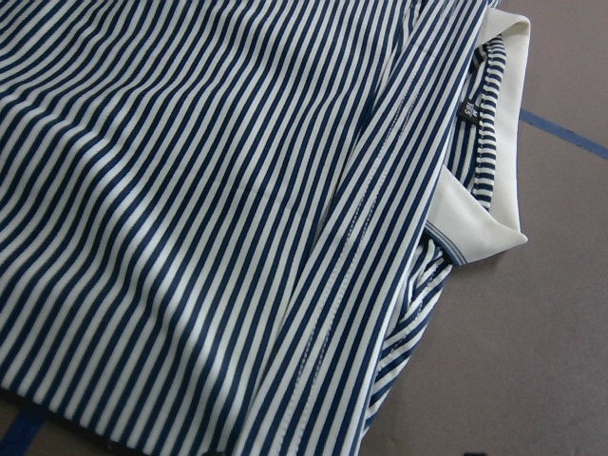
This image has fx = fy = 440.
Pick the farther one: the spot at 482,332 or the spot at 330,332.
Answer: It would be the spot at 482,332.
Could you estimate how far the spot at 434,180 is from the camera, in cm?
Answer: Around 22.3 centimetres.
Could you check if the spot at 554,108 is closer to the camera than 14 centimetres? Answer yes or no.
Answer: No
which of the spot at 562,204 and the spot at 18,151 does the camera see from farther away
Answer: I think the spot at 562,204.
